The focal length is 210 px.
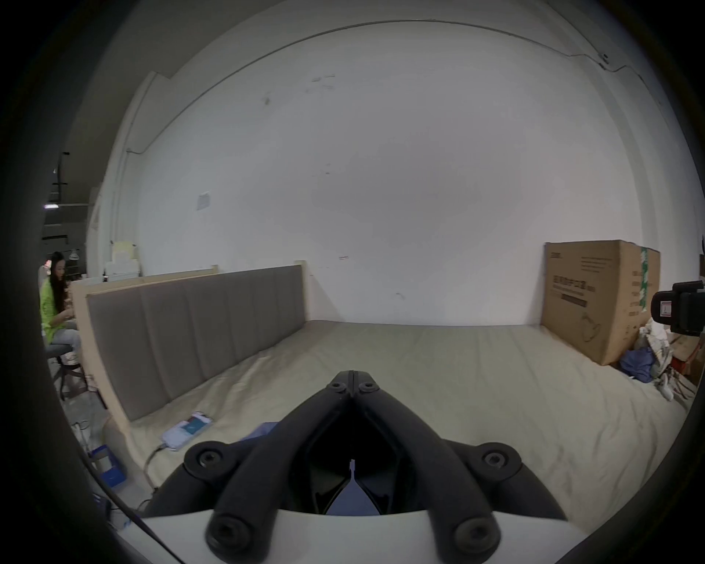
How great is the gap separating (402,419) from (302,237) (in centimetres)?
132.4

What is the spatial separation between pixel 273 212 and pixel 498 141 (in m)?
1.568

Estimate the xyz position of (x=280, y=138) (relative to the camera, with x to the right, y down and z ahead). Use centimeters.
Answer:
(-53.7, -107.7, 125.0)

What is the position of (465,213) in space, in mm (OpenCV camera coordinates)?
(634, -387, 1020)

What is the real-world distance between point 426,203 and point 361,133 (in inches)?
24.22

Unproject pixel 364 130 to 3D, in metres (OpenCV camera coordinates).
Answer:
(0.076, -0.973, 1.096)

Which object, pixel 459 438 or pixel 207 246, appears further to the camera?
pixel 207 246

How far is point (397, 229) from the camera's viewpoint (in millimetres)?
1138

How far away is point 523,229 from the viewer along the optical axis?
926 mm

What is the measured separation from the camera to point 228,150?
1383 mm

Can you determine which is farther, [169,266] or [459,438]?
[169,266]

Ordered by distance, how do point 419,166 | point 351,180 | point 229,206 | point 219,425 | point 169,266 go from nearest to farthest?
point 219,425 < point 419,166 < point 351,180 < point 229,206 < point 169,266

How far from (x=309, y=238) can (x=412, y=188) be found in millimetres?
697

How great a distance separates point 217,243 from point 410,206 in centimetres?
154.9

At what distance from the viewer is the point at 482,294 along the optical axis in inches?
41.23

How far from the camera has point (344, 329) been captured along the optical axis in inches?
43.97

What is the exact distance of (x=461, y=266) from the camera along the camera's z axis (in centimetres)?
106.4

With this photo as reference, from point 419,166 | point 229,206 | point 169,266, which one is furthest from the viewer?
point 169,266

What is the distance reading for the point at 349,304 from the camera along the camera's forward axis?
1270 mm

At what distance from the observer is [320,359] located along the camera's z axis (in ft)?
2.535

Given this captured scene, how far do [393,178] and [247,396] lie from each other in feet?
4.083

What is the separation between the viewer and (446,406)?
1.492 feet

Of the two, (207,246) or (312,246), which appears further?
(207,246)
